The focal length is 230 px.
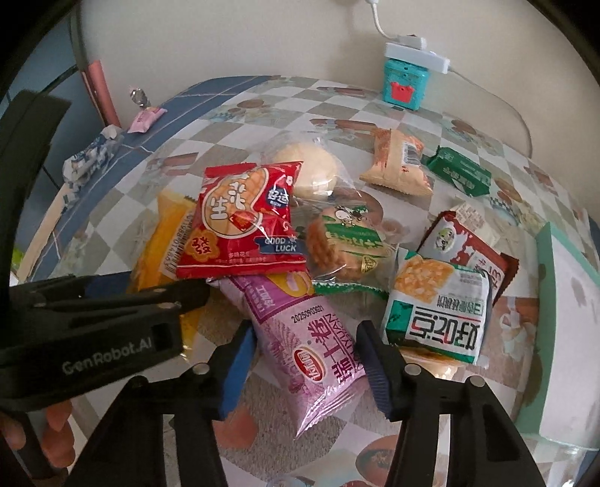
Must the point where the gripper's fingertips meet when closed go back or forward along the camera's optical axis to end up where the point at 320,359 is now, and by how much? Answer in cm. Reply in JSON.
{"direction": "back", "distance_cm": 3.0}

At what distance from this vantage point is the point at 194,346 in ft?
0.453

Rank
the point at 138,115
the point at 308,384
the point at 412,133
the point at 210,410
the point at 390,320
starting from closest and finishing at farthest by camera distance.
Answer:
the point at 210,410
the point at 308,384
the point at 390,320
the point at 412,133
the point at 138,115

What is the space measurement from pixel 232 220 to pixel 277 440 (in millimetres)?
131

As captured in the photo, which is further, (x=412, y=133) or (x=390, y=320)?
(x=412, y=133)

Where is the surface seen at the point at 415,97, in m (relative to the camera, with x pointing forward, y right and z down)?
(0.293, 0.196, -0.293)

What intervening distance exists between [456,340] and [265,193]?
0.135 meters

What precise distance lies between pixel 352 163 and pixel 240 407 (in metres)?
0.240

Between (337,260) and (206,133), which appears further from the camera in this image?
(206,133)

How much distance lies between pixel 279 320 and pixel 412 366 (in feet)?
0.205

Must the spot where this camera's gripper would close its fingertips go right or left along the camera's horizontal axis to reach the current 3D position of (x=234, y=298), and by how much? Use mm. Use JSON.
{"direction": "left", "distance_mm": 37}

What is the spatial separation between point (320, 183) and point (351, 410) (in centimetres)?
15.8

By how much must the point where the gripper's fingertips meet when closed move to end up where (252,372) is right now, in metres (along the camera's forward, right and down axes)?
(0.001, -0.033, 0.031)

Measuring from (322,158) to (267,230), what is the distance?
9.2cm

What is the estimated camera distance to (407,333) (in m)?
0.113

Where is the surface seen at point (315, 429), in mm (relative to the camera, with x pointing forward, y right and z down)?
(111, 7, 98)

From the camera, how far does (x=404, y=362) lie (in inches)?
3.08

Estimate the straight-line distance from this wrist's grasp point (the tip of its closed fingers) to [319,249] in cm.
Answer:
4.7

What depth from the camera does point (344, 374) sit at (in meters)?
0.099

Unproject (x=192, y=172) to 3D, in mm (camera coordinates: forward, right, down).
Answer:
(233, -132, -108)

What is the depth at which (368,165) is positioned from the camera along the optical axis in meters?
0.224

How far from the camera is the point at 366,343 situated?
97 mm

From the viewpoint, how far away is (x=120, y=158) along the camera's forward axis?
28.5 centimetres

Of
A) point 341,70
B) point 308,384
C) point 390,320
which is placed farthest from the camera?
point 341,70

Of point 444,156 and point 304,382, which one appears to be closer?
point 304,382

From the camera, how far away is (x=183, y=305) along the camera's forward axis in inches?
4.38

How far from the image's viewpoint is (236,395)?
74 millimetres
